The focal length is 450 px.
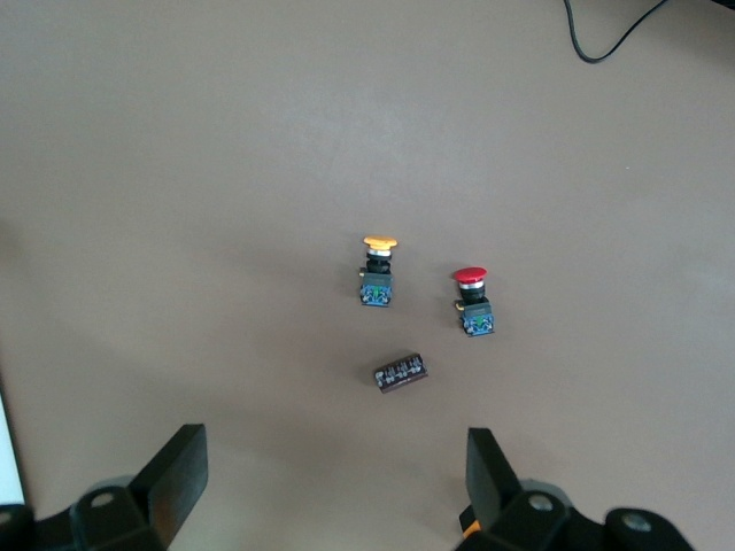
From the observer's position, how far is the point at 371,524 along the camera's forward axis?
1.985 feet

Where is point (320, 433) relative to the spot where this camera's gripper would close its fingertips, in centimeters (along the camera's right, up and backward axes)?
(-5.4, -14.5, -41.8)

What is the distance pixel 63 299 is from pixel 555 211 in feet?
2.024

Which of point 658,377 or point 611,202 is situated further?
point 658,377

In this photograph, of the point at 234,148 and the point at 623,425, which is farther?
the point at 623,425

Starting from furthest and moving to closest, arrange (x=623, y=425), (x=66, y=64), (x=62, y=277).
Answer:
(x=623, y=425) → (x=62, y=277) → (x=66, y=64)

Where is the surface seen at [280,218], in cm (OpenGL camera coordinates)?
(-10.8, 7.1, -53.6)

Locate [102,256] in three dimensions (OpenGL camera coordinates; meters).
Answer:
(-0.329, 0.026, -0.542)

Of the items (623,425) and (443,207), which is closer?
(443,207)

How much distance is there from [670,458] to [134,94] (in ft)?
2.689

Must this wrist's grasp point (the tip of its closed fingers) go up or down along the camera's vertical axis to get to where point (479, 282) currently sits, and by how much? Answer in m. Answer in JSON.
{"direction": "up", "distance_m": 0.053}

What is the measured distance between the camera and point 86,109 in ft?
1.683

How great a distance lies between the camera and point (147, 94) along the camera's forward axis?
511 mm

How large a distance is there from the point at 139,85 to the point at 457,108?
0.369 m

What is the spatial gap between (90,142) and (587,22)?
0.593 m

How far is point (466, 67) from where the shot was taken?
20.01 inches

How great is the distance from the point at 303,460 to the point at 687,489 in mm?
522

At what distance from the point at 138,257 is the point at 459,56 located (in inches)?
17.78

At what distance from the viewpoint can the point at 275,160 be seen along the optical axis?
52.4 centimetres

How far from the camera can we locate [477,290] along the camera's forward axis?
52.4 cm

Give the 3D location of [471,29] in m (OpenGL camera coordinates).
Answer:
(0.115, 0.282, -0.502)

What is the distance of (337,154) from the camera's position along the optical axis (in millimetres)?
523

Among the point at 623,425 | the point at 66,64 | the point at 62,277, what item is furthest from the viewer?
the point at 623,425

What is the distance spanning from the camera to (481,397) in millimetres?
575

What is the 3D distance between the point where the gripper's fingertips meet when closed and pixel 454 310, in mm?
408

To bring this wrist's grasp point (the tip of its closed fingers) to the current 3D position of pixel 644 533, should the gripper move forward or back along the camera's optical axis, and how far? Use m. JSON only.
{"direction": "back", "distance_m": 0.072}

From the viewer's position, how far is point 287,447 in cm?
58.5
